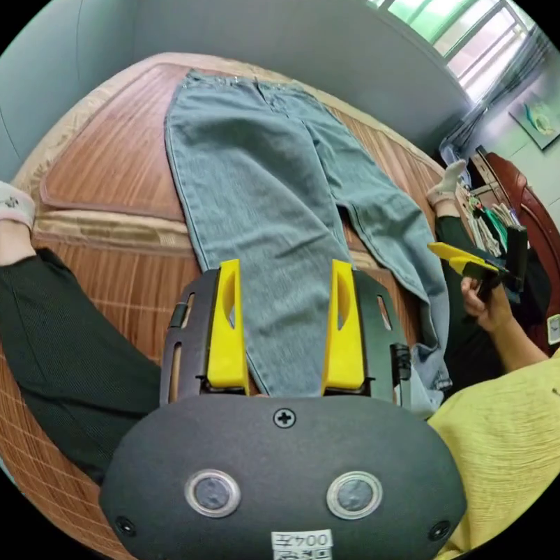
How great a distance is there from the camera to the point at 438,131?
1.215 meters

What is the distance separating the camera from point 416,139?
4.426 feet

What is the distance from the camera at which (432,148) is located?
1.411 meters

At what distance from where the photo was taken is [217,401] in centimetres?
5.1

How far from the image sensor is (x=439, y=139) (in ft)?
4.263
